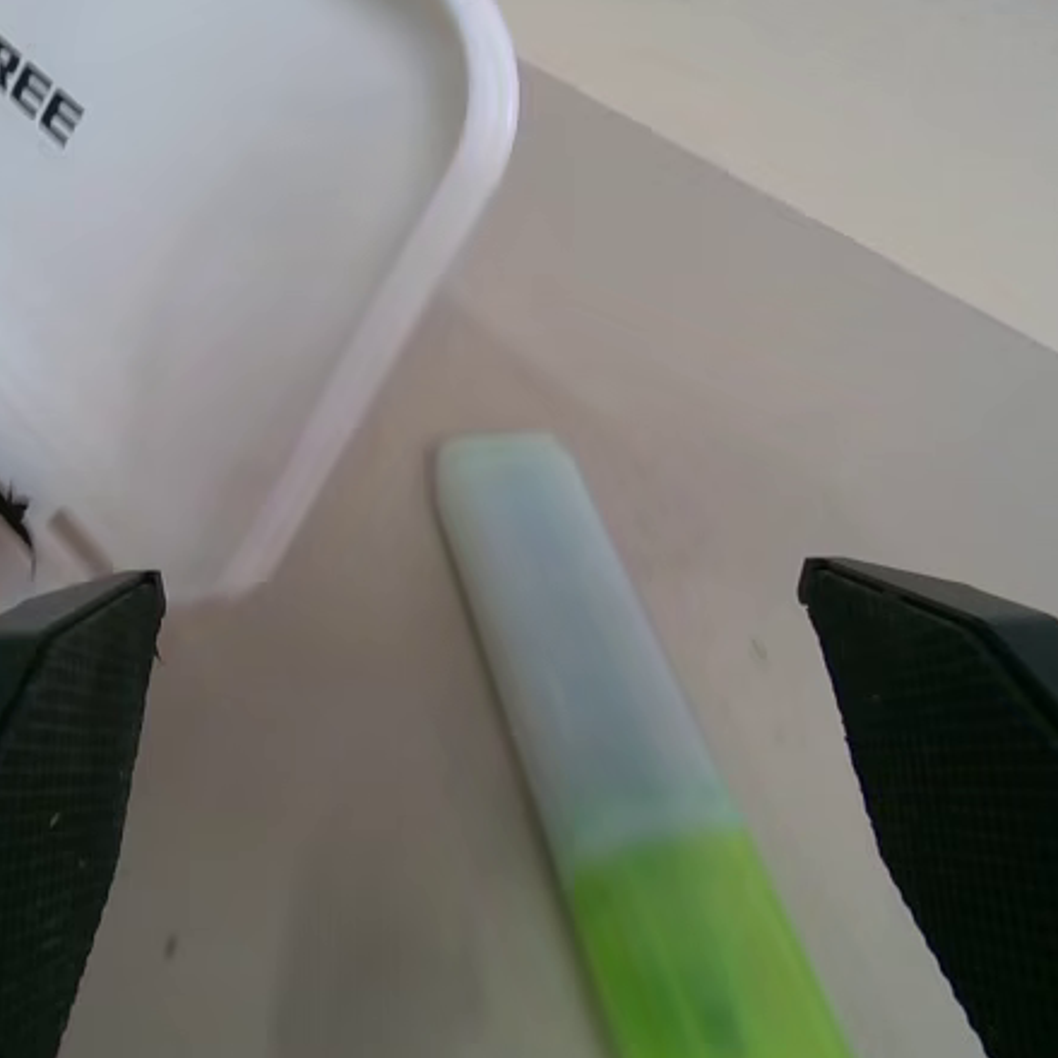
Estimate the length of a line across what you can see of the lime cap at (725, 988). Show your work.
Physical size ≈ 2.7 cm
Edges: (609, 1035), (805, 956)
Size in pixels = √((805 - 609)² + (1035 - 956)²) = 211 px
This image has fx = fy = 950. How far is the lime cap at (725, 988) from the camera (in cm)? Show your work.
Depth = focal length · physical size / size in pixels = 950 · 2.7 / 211 = 12.2 cm
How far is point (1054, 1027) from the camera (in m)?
0.064
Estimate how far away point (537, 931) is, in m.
0.125
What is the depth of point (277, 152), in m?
0.119
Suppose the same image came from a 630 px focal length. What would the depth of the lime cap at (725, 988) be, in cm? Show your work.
Depth = focal length · physical size / size in pixels = 630 · 2.7 / 211 = 8.1 cm
